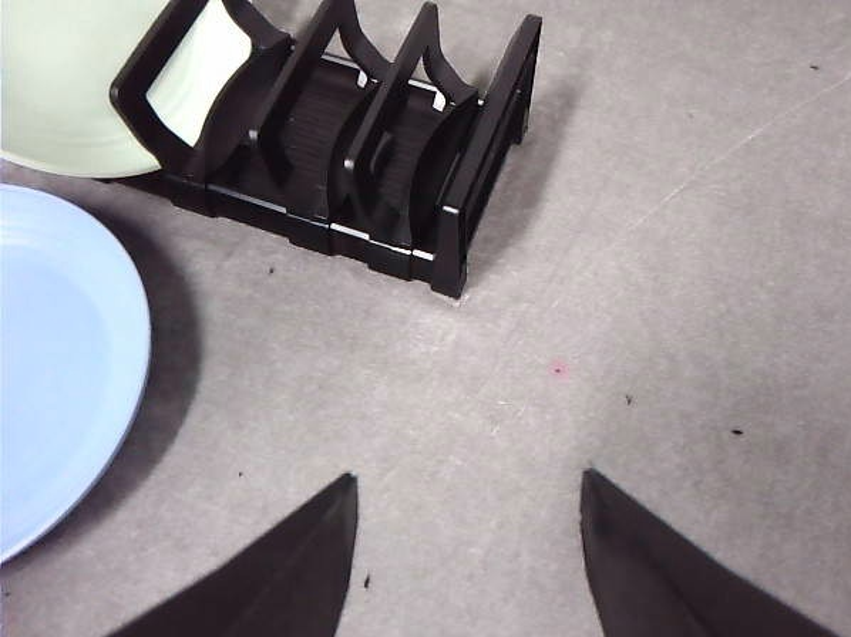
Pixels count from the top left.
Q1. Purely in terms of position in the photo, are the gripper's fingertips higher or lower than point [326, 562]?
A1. higher

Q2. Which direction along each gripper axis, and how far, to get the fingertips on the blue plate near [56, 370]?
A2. 20.1 cm to the left, 5.6 cm down, 18.4 cm forward

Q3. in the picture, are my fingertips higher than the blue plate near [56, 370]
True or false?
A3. false

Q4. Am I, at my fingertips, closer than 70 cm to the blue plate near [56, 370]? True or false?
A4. true

